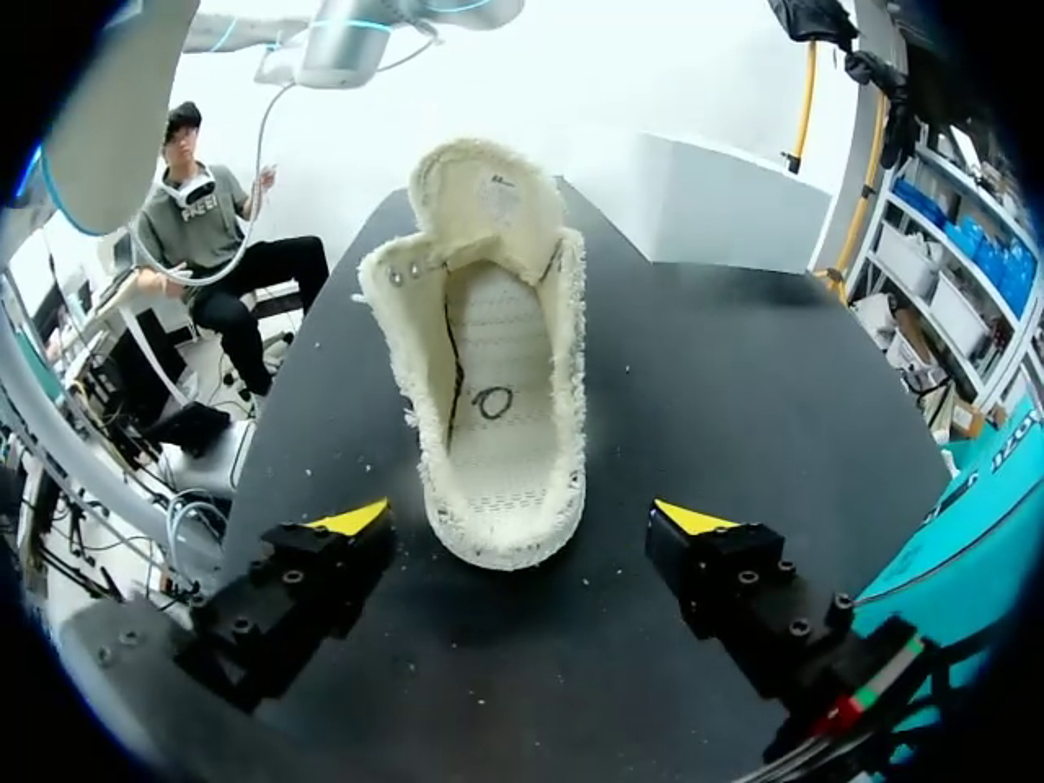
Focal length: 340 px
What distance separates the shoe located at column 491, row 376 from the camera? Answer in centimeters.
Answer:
around 21.4 cm
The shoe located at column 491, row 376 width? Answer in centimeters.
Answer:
around 8.3 cm
